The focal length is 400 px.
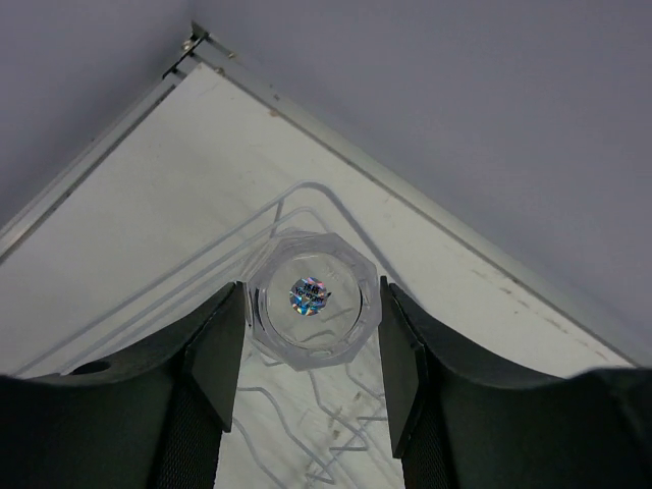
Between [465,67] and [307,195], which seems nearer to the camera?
[465,67]

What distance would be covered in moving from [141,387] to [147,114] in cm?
37.8

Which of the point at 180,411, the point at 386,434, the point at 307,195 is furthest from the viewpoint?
the point at 307,195

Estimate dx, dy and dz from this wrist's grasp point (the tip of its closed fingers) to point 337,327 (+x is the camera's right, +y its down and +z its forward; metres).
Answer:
(0.010, 0.006, 0.004)

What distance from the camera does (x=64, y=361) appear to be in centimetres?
30.0

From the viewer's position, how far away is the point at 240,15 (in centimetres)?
38.1

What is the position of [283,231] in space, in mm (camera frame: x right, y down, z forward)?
(-47, -15, 387)

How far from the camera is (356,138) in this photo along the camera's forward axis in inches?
17.58

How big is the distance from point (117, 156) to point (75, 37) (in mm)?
97

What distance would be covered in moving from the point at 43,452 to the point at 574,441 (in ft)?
0.20

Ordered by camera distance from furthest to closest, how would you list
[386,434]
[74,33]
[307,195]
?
[307,195] → [386,434] → [74,33]

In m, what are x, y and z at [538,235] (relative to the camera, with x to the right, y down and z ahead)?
(0.227, -0.013, 0.436)

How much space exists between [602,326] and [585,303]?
0.04 metres

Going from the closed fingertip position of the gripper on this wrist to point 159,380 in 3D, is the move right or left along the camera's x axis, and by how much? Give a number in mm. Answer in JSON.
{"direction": "left", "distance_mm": 25}

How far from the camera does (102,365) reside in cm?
7.9

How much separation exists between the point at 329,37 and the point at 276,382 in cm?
30.8

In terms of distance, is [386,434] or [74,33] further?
[386,434]

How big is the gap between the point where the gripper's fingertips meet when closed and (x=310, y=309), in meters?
0.004

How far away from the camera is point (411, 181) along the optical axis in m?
0.46

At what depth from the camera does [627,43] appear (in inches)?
9.68

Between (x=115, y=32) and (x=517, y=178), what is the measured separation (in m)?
0.38

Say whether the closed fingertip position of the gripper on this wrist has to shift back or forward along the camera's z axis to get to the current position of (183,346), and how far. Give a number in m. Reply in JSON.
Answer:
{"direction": "back", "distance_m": 0.059}

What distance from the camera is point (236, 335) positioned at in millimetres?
133

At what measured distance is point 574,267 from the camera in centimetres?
44.8

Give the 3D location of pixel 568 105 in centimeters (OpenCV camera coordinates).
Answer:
(17.8, -10.7, 29.6)

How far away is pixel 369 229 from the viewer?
0.42m

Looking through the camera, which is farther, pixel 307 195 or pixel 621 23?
pixel 307 195
